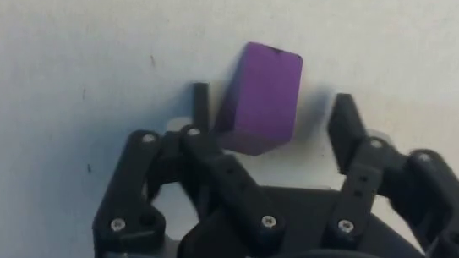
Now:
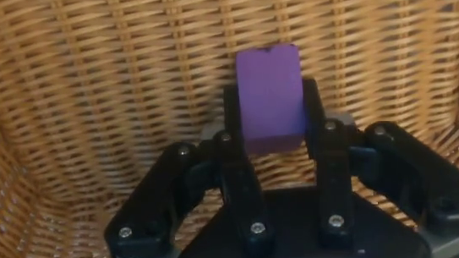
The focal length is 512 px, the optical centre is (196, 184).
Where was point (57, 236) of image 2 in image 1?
out of view
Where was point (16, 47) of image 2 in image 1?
out of view
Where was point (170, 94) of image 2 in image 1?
out of view
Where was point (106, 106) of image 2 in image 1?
out of view
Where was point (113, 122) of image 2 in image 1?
out of view
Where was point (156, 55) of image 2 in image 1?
out of view
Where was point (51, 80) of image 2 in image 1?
out of view
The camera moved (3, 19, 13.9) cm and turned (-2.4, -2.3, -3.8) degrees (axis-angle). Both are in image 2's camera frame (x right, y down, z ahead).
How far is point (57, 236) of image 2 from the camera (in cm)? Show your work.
In image 1: out of view, so can't triangulate
Depth by eye ≈ 29.8 cm
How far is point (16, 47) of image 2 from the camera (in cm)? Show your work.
In image 1: out of view, so can't triangulate
Depth by eye ≈ 24.5 cm
